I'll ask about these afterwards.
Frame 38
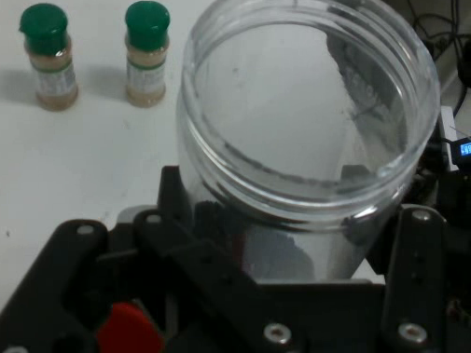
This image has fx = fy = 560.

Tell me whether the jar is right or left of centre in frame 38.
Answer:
left
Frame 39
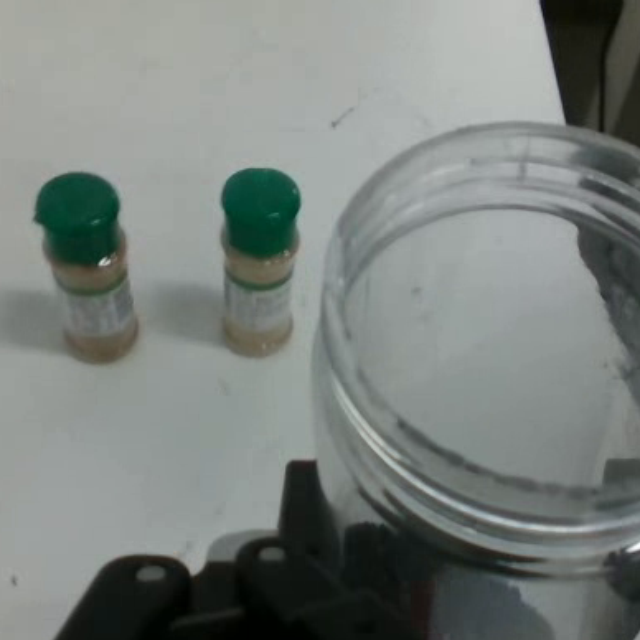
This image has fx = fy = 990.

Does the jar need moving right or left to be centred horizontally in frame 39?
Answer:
right
